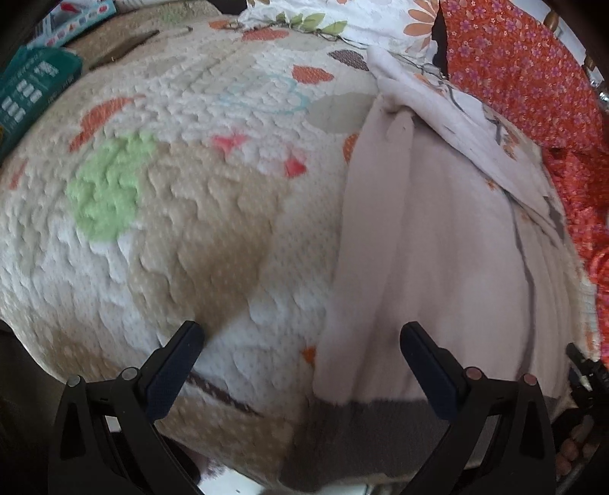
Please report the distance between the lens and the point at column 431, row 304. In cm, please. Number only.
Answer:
12.9
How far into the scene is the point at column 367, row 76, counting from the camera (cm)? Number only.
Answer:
26.0
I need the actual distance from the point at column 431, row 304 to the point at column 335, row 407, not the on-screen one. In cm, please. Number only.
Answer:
8.4
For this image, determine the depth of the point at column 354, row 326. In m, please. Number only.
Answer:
0.114
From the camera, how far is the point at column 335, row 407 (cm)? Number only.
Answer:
10.3
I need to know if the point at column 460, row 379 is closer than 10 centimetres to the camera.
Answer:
Yes
